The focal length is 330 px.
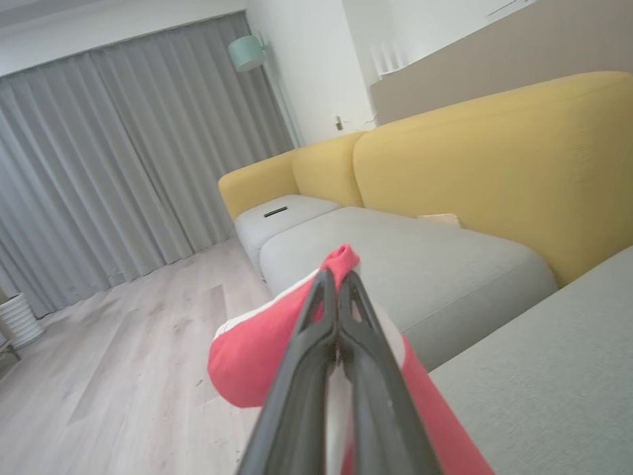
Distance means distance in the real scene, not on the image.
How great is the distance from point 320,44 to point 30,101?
272.1 centimetres

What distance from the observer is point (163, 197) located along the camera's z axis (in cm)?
349.4

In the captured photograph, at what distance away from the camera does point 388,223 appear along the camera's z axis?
1.20 m

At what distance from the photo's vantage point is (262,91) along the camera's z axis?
3.59m

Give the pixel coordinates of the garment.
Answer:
(247, 352)

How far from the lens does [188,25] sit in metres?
3.28

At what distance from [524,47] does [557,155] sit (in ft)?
1.64

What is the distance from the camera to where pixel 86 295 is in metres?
3.39

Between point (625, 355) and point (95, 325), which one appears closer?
point (625, 355)

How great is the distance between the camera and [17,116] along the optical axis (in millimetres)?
2996

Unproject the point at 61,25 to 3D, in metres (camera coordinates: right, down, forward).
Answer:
(-2.229, -1.854, 2.949)

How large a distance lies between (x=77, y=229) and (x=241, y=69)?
220.9 centimetres

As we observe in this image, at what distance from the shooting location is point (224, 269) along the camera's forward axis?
266.0cm

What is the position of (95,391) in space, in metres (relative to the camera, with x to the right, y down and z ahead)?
(-1.026, 0.716, 1.525)

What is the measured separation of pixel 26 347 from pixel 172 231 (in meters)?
1.53

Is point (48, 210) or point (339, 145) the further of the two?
point (48, 210)

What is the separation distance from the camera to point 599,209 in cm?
66.8

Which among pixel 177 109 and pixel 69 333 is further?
pixel 177 109
